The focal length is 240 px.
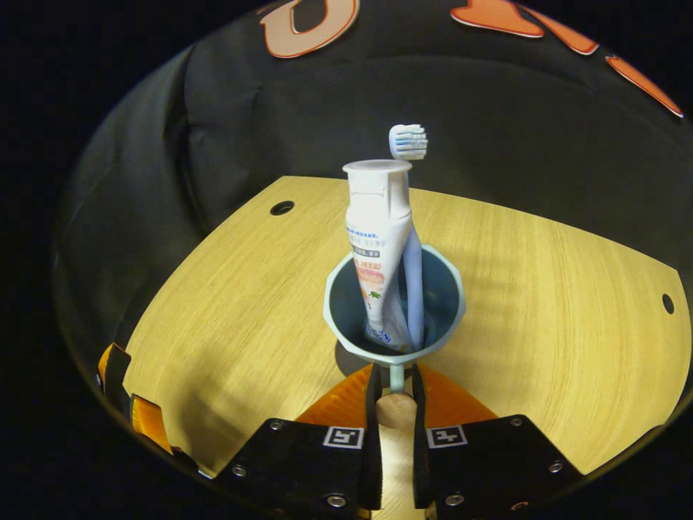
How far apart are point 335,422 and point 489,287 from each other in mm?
234

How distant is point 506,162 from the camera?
0.28 m

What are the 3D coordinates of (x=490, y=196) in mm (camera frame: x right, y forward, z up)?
(242, 346, 133)

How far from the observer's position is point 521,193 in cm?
30.5

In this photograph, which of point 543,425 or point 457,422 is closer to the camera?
point 457,422

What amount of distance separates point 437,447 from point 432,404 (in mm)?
33

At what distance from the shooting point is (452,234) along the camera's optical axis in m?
0.30

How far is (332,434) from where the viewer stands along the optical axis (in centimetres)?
5.9

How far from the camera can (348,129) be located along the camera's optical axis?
396mm

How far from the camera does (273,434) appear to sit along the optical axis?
59 mm

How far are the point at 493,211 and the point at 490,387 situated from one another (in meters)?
0.30

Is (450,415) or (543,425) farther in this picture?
(543,425)

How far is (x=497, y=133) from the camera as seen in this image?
251mm

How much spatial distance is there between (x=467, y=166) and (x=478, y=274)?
219 millimetres

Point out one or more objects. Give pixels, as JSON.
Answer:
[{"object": "toothpaste", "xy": [372, 245]}, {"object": "bench", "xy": [563, 303]}, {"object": "cup", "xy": [445, 297]}]

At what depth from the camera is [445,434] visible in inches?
2.11

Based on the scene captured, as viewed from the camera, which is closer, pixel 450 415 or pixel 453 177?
pixel 450 415

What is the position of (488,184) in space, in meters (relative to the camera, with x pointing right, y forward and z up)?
(0.231, 0.332, 0.153)
